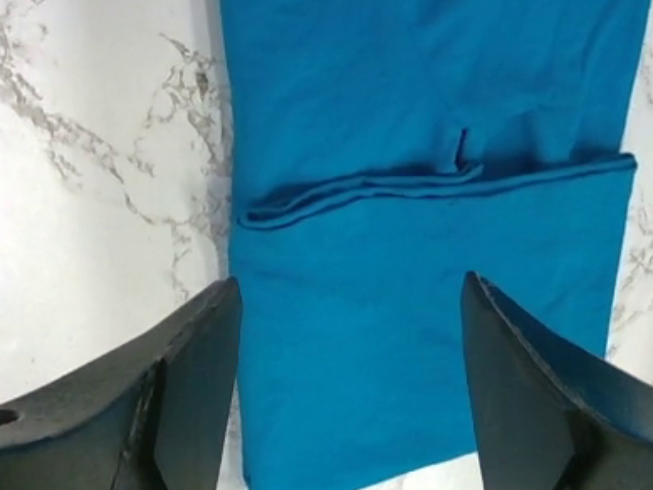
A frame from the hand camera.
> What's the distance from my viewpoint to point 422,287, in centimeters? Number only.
33.4
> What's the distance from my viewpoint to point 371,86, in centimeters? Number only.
27.9
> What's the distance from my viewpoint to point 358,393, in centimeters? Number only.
34.4
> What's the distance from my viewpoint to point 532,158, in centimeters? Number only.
32.5
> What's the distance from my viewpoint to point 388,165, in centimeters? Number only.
29.4
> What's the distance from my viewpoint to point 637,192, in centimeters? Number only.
37.9
